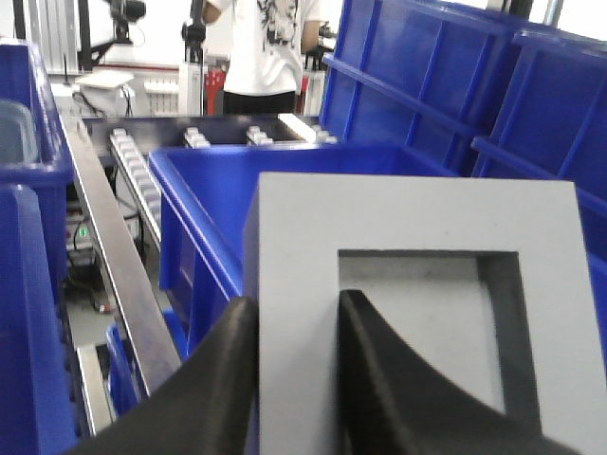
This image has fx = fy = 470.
### Is the spot at pixel (542, 332) in front of the spot at pixel (598, 151), as seen from the camera? True or false?
true

### When you look at this picture and think about how far things are from the camera, which would you say is nearer, the spot at pixel (413, 413) or the spot at pixel (313, 333)?
the spot at pixel (413, 413)

### Between the spot at pixel (338, 371) and the spot at pixel (445, 102), which is at greater depth?
the spot at pixel (445, 102)

### What's the distance from my viewpoint to the spot at pixel (209, 291)?
about 41.6 centimeters

